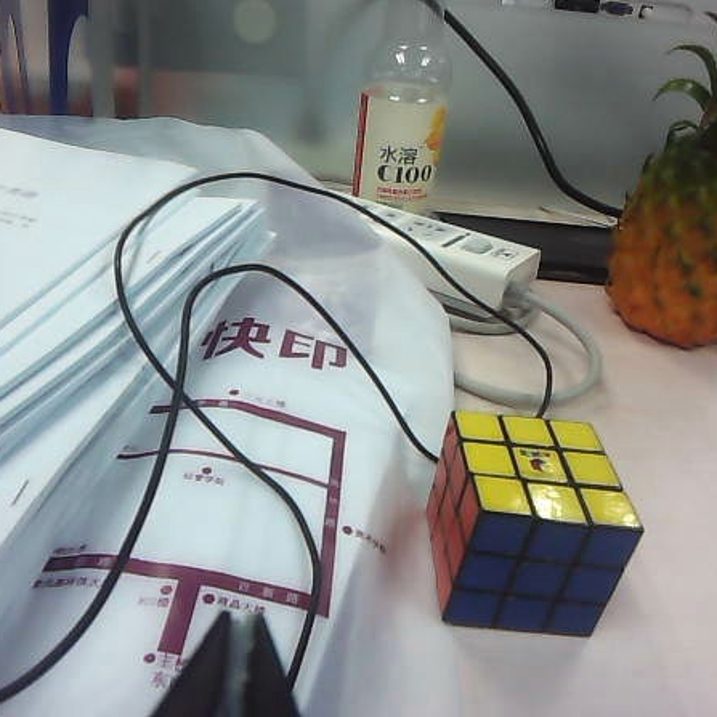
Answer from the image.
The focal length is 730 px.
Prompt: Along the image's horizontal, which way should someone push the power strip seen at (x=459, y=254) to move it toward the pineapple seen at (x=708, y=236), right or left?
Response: right

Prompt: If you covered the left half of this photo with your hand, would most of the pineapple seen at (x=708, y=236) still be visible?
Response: yes

